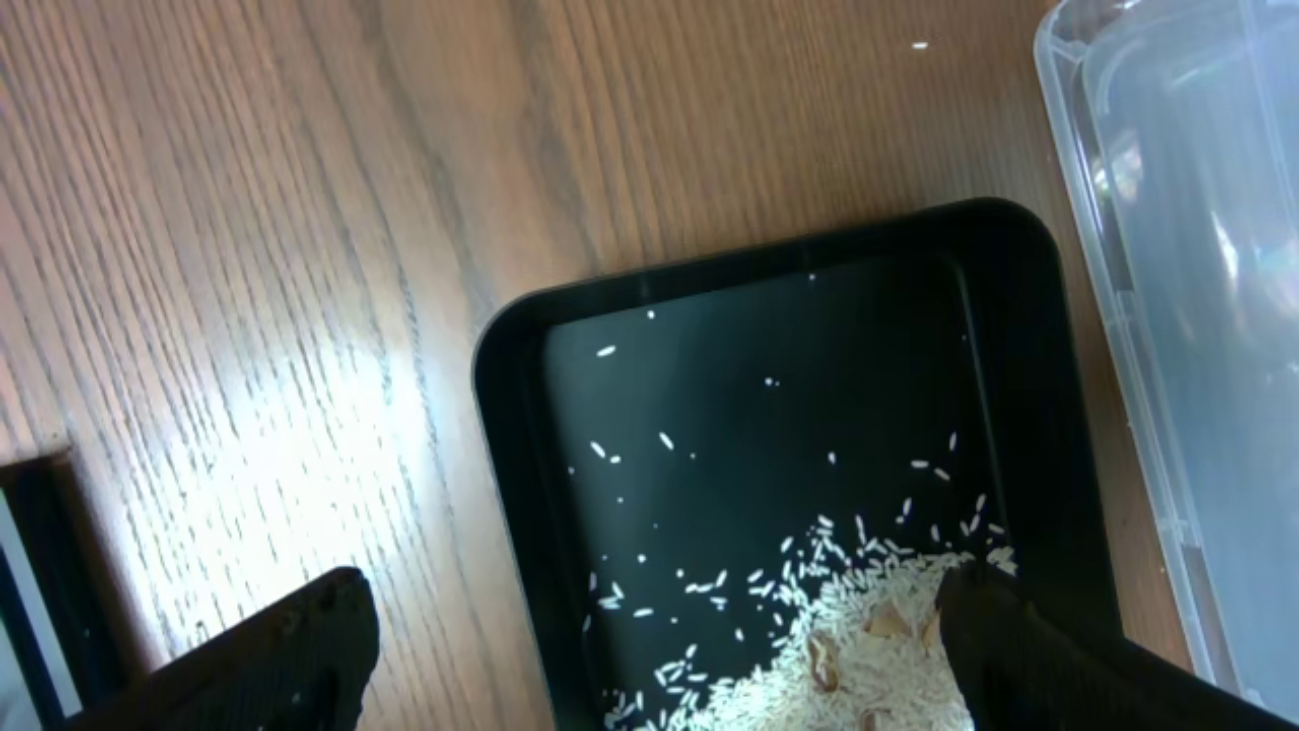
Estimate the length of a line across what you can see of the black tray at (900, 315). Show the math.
Real size ~ 19.0 cm
Edge pixels: (506, 514), (1079, 409)
Apparent size = sqrt((1079 - 506)**2 + (514 - 409)**2) = 583 px
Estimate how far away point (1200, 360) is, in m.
0.26
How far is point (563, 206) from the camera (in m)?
0.24
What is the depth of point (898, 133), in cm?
24.5
